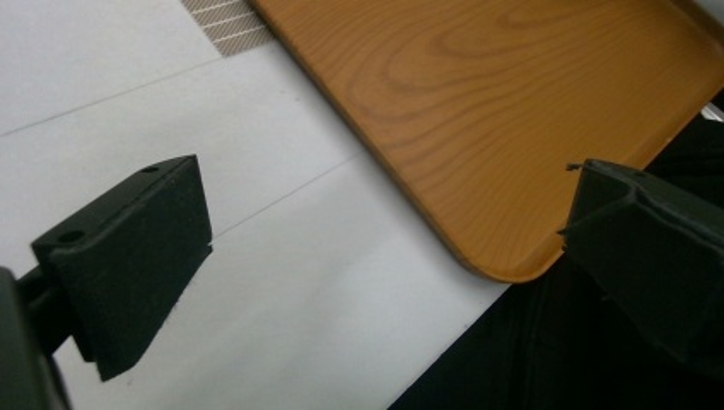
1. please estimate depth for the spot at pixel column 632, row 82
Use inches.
11.5
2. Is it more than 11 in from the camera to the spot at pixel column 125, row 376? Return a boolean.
false
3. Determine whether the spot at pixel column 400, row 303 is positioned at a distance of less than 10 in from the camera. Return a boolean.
true
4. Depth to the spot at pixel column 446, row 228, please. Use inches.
7.6
